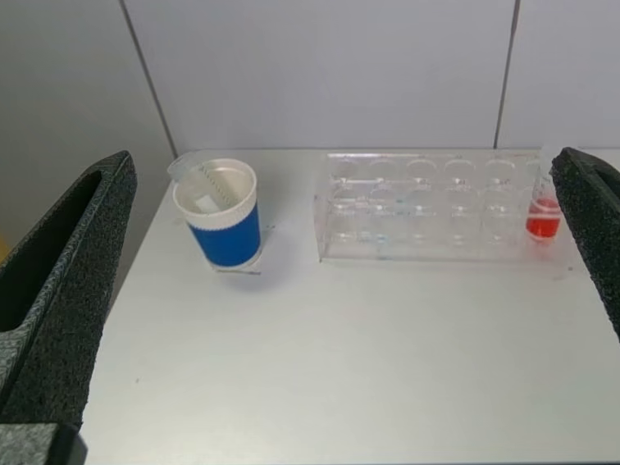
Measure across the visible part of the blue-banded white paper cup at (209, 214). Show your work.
True span ~ 6.8 cm
Edge pixels: (183, 216), (256, 211)
Span in pixels = sqrt((256 - 183)**2 + (216 - 211)**2) = 73 px
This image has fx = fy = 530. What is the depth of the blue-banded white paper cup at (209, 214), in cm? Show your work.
Distance from the camera = focal length * true span / span in pixels = 530 * 6.8 / 73 = 49.4 cm
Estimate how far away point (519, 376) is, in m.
0.437
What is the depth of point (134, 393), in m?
0.463
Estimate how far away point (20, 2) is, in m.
0.613
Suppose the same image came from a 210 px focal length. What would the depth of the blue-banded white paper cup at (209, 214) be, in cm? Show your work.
Distance from the camera = focal length * true span / span in pixels = 210 * 6.8 / 73 = 19.6 cm
